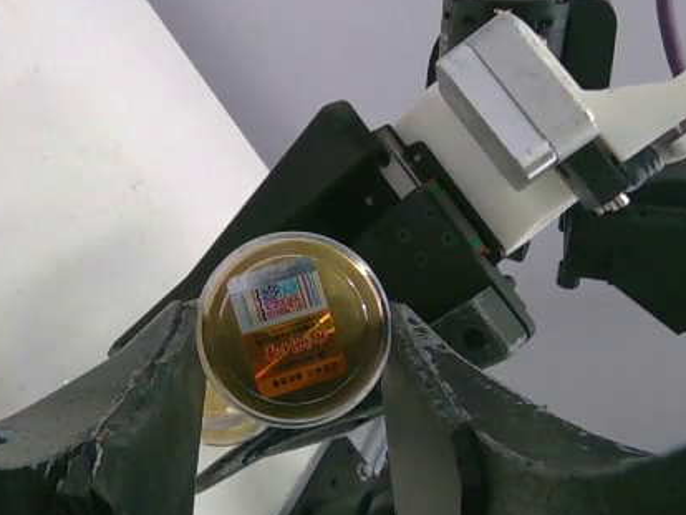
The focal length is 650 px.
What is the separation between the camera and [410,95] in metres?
0.637

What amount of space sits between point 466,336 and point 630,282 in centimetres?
10.2

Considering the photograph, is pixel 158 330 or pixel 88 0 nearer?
pixel 158 330

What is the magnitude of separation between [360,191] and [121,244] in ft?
0.944

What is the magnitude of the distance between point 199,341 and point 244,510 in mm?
363

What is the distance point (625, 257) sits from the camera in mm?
267

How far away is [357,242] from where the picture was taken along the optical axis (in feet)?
0.783

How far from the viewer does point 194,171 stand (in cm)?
57.1

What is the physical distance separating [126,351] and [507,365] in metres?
0.654

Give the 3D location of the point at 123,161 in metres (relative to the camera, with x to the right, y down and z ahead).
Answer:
(-0.176, -0.077, 0.508)

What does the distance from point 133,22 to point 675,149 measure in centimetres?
54.7

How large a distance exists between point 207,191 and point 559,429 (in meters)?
0.521

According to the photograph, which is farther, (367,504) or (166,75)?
(166,75)

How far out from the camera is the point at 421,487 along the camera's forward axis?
0.328ft

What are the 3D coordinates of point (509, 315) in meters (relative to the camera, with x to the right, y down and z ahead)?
(0.052, 0.018, 0.208)

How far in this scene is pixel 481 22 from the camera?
0.256 meters

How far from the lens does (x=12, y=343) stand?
370 mm

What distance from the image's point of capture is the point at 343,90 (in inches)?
25.77

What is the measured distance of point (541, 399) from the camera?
0.723m

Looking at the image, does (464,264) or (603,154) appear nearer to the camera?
(603,154)

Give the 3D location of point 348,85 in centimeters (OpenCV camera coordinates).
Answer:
(0.5, -17.4, 65.2)

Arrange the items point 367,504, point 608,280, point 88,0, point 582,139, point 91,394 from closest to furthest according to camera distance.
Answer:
point 91,394
point 582,139
point 608,280
point 367,504
point 88,0

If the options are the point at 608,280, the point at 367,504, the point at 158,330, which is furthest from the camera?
the point at 367,504
